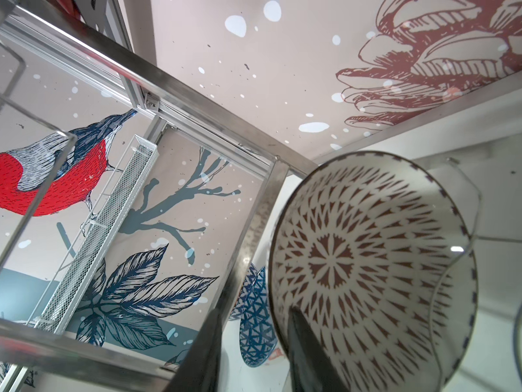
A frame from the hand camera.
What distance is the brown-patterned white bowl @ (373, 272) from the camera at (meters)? 0.146 m
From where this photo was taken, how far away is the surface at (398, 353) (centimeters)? 12.0 cm
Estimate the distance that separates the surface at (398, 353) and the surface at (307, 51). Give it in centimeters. 30.7 cm
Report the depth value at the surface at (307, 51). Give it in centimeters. 28.8 cm
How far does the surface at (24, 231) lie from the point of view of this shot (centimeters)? 49.0 cm
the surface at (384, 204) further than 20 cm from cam no
